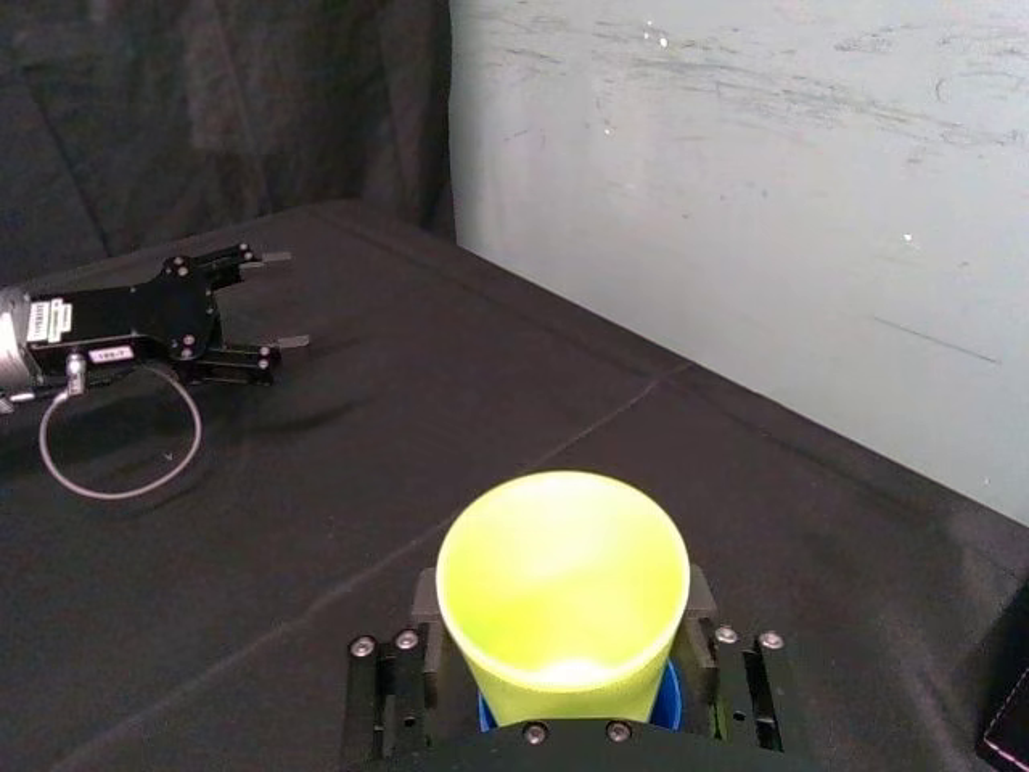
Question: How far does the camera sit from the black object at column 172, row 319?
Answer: 37.0 cm.

